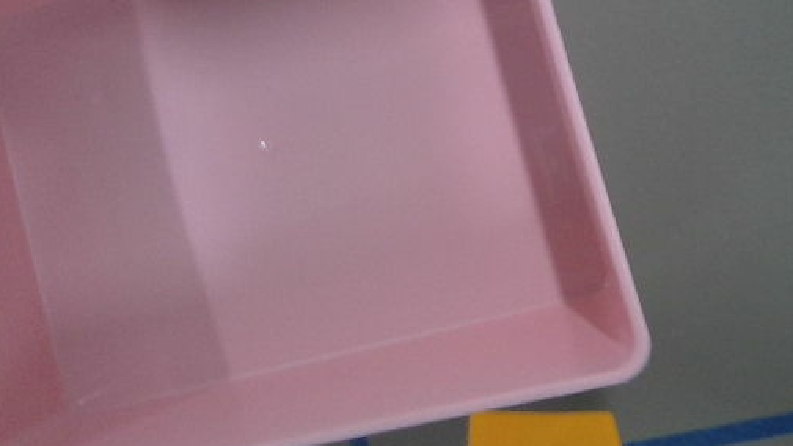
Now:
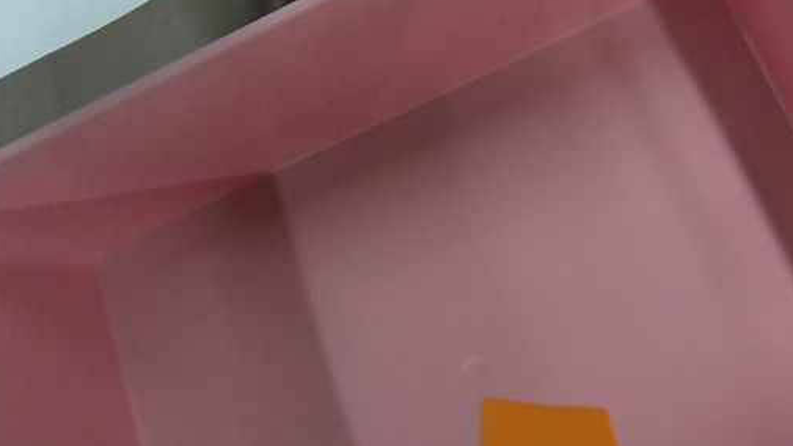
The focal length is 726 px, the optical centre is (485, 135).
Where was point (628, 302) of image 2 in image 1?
[388, 112]
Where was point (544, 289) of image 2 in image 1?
[328, 96]
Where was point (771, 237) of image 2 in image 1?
[499, 76]
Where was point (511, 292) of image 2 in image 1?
[303, 95]
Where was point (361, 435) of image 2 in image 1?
[181, 189]
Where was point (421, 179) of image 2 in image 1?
out of view
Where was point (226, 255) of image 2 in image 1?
[86, 40]
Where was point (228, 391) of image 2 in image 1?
[82, 147]
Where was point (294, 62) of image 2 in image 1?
out of view
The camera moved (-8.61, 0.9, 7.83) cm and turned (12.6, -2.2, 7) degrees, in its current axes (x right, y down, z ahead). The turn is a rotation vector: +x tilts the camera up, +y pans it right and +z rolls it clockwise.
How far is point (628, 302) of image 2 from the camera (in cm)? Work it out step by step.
Same point in image 1: (388, 112)
Lens distortion: small
With the camera's turn undone = (388, 112) rotated by (-12.6, 2.2, -7) degrees = (422, 283)
Disparity in x = 422 - 628 = -206 px
Pixels from centre = 422 - 485 = -63 px
Depth = (focal length * move right - pixels from centre * move ahead) / disparity = (726 * (-8.61) - (-63) * 7.83) / (-206) = (-6250.86 - (-493.29)) / (-206) = -5757.57 / (-206) = 27.9 cm
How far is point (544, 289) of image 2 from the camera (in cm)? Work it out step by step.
Same point in image 1: (328, 96)
Lens distortion: small
With the camera's turn undone = (328, 96) rotated by (-12.6, 2.2, -7) degrees = (361, 274)
Disparity in x = 361 - 544 = -183 px
Pixels from centre = 361 - 485 = -124 px
Depth = (focal length * move right - pixels from centre * move ahead) / disparity = (726 * (-8.61) - (-124) * 7.83) / (-183) = (-6250.86 - (-970.92)) / (-183) = -5279.94 / (-183) = 28.9 cm
